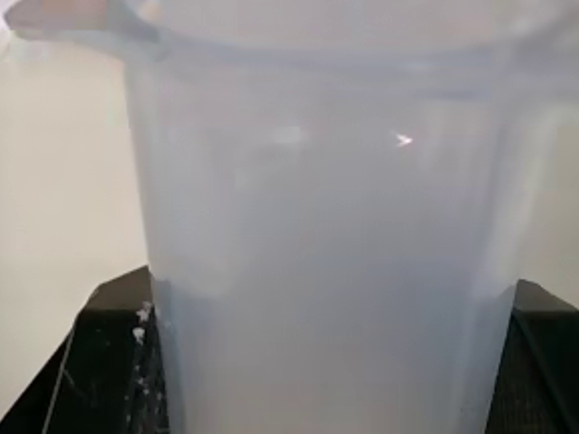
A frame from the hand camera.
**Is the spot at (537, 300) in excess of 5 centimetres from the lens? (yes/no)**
Yes.

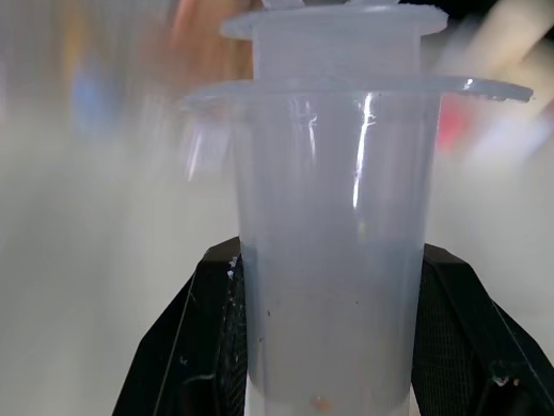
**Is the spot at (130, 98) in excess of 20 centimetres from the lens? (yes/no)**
Yes.

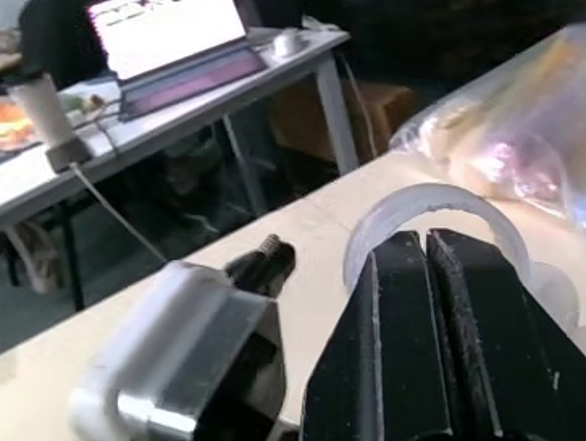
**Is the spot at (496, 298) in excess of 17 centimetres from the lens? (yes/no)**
No.

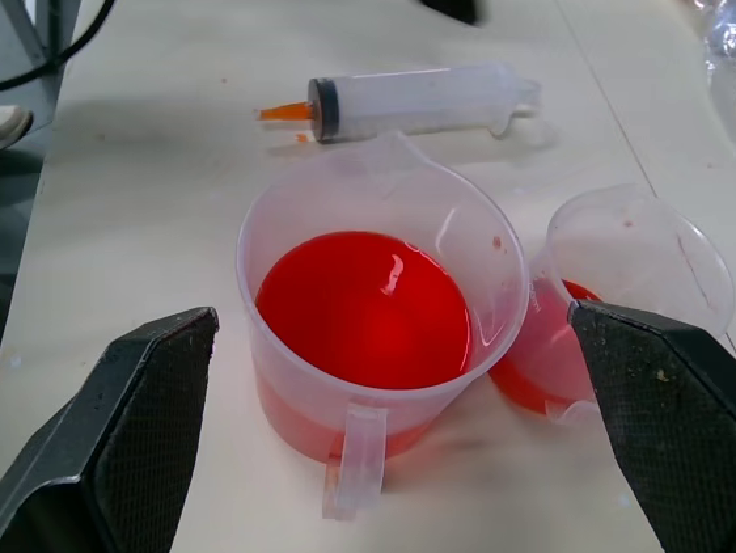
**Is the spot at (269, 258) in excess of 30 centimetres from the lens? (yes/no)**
No.

